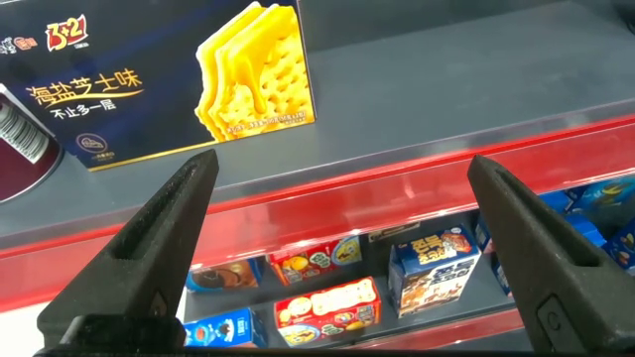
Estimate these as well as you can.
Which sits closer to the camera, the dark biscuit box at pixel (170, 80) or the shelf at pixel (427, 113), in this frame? dark biscuit box
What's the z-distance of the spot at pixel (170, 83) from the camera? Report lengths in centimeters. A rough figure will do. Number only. 18
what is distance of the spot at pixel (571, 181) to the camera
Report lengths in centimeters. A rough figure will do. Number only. 22
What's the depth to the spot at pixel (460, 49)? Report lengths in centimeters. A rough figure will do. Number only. 26
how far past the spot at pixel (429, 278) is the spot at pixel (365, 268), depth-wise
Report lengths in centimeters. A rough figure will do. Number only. 13
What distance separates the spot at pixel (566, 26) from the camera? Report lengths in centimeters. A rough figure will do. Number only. 26
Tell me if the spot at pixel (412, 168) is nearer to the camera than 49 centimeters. Yes.
